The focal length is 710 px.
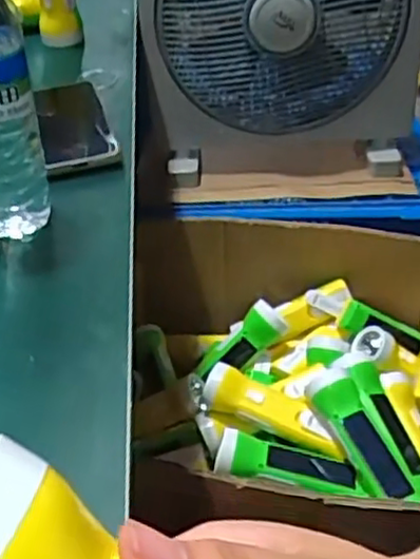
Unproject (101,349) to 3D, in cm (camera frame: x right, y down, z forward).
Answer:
(-7.1, 4.6, 46.6)

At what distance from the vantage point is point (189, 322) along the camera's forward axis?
1.047m

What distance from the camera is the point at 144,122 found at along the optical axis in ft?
3.304

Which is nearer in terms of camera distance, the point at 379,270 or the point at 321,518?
the point at 321,518

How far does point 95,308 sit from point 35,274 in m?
0.061

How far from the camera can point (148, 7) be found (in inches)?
35.17

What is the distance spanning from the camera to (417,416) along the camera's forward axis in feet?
2.783

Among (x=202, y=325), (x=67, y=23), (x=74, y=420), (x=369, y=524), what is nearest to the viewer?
(x=74, y=420)

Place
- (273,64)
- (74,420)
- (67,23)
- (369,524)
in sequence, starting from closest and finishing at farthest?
(74,420), (369,524), (67,23), (273,64)

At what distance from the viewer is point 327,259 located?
98.0 centimetres

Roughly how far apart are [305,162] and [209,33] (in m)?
0.231

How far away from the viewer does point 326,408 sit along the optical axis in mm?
766

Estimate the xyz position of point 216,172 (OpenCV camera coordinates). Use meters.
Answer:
(0.010, -0.154, 1.017)

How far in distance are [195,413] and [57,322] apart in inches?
15.43

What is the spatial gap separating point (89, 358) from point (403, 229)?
616mm

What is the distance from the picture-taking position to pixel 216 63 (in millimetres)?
940

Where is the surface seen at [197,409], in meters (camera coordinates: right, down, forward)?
(-0.015, 0.151, 0.844)

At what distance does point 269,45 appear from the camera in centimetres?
91.3

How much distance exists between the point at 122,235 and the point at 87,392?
6.13 inches

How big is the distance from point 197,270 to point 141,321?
114 millimetres

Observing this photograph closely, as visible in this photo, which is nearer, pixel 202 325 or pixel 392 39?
pixel 392 39

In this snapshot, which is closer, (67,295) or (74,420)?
(74,420)

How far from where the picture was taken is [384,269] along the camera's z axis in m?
0.969
